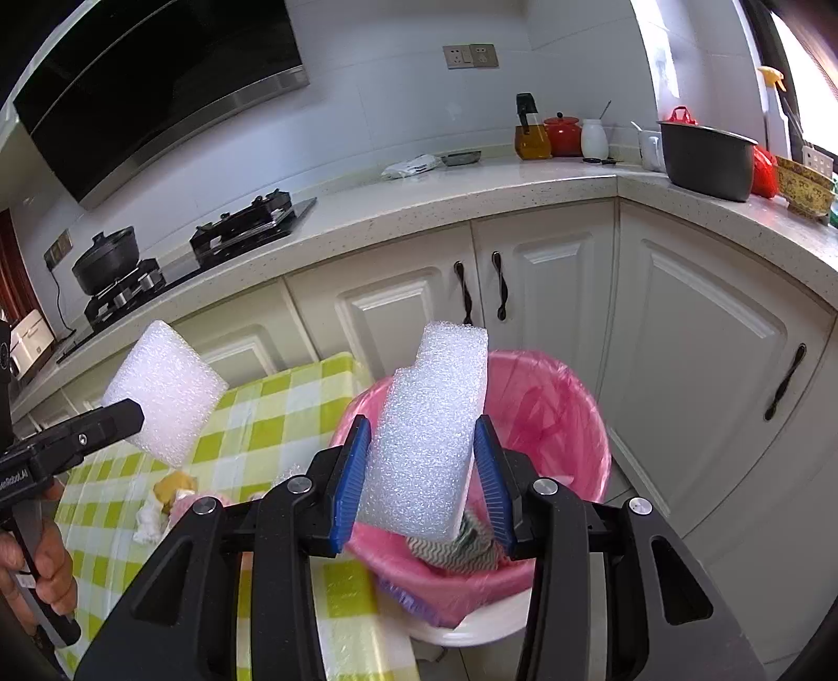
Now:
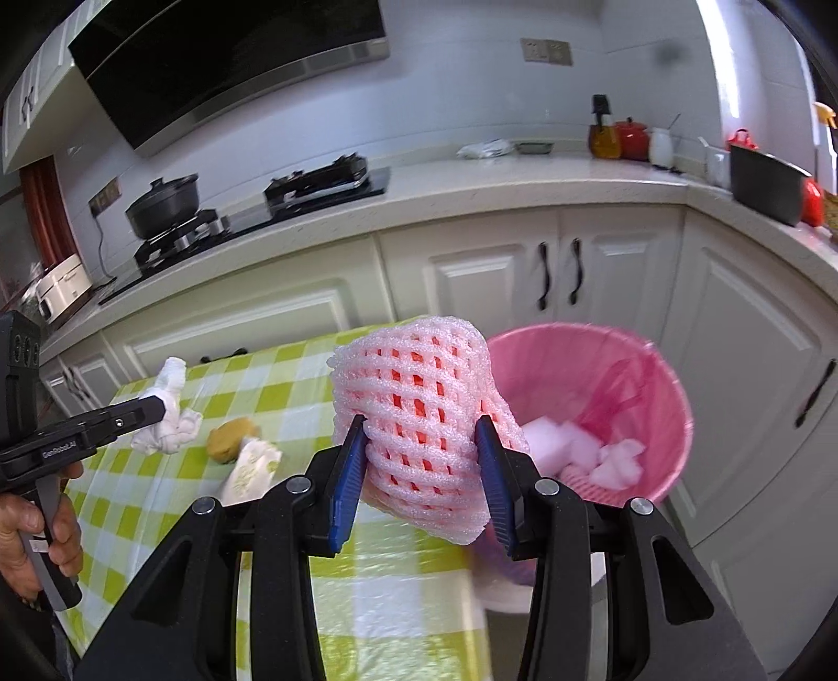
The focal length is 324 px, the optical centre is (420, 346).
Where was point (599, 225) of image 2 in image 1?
[521, 233]
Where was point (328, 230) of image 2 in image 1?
[236, 280]
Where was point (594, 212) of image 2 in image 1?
[512, 221]
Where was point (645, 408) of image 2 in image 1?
[567, 435]
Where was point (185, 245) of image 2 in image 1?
[123, 302]
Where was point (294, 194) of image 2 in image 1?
[220, 239]
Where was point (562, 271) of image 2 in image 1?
[485, 287]
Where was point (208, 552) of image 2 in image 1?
on the gripper
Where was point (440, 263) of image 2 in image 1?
[352, 298]
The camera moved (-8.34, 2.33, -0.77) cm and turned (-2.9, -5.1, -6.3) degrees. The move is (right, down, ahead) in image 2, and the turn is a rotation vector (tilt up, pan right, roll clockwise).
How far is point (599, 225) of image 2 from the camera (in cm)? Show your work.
Same point in image 1: (521, 233)
Lens distortion: too large to triangulate
Estimated depth ≈ 46.9 cm
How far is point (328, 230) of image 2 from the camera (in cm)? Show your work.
Same point in image 1: (236, 280)
Lens distortion: too large to triangulate
Estimated depth ≈ 42.7 cm
